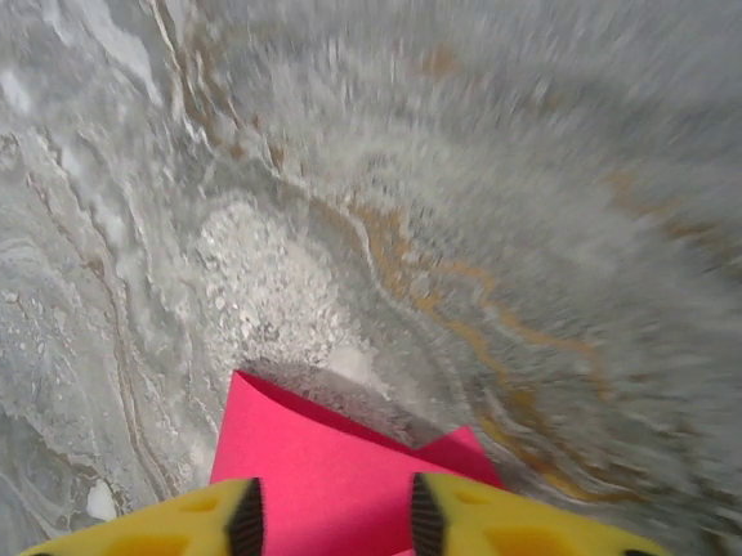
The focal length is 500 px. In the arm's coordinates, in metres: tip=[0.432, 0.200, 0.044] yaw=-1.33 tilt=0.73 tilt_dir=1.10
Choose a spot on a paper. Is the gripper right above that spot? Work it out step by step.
Paper: at (336, 479)
Where the gripper would land: (395, 466)
Gap right in the image ≈ -0.016 m
Gap up in the image ≈ -0.004 m
Image right, in the arm's axes = (cos(yaw), sin(yaw)) = (cos(-1.33), sin(-1.33)) = (0.238, -0.971)
Image up, in the arm's axes = (-sin(yaw), cos(yaw)) = (0.971, 0.238)
Move = gap right × image right + gap up × image up = -0.016 × (0.238, -0.971) + (-0.004) × (0.971, 0.238) = (-0.008, 0.015) m
New position = tip + move = (0.432, 0.200) + (-0.008, 0.015) = (0.424, 0.215) m
Length of the move = √((-0.008)² + 0.015²) = 0.017 m
Lined up (within 0.02 m)? 0.017 < 0.02, so yes
